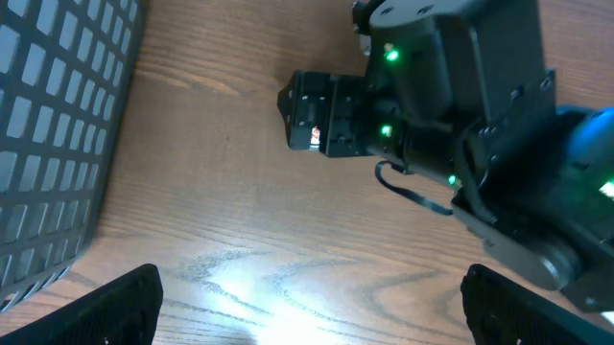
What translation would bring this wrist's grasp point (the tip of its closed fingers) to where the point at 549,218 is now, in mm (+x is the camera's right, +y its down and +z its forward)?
(103, -14, 36)

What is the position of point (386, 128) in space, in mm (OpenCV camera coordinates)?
(55, -32, 226)

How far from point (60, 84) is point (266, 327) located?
0.312m

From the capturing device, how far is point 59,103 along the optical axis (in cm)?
23.7

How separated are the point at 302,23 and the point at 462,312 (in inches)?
16.41

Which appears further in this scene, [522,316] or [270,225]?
[270,225]

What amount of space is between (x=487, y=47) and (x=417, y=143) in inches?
3.32

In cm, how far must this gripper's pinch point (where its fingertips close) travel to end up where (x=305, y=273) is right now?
29.1

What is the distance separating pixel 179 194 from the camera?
14.38 inches

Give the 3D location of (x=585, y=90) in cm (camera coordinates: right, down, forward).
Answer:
(38.0, -11.5, 42.5)

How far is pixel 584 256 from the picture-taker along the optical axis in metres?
0.123

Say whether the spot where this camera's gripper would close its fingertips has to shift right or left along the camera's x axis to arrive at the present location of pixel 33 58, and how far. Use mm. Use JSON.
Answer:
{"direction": "left", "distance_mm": 180}

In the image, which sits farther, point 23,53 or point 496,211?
point 23,53

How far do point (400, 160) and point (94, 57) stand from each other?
10.80 inches

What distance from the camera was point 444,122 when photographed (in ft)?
0.528

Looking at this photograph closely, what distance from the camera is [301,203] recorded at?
0.378 m

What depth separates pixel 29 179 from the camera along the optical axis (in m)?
0.219

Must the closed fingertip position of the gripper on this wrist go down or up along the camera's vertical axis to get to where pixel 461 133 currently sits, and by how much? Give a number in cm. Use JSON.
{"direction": "up", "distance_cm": 5.4}

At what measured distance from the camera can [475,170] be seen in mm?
159

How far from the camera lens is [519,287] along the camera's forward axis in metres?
0.074

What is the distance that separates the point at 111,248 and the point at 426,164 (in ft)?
1.153

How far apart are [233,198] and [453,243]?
27.9 cm

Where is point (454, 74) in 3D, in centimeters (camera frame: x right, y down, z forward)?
(6.5, -4.5, 14.0)

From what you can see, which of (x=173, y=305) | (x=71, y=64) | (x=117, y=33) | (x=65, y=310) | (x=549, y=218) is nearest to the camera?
(x=65, y=310)

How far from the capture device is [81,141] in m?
0.275

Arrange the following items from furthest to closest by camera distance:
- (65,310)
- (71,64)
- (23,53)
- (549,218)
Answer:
1. (71,64)
2. (23,53)
3. (549,218)
4. (65,310)

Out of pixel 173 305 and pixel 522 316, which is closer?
pixel 522 316
